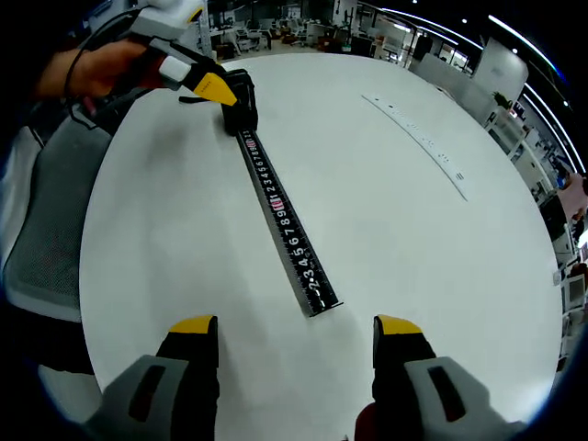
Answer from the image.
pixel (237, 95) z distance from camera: 19.6 cm.
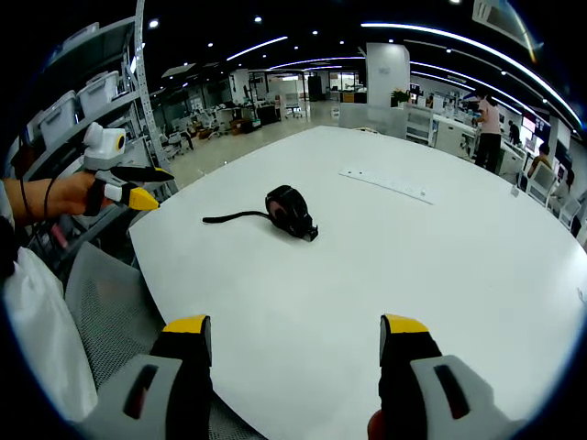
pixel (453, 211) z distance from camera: 39.7 cm.
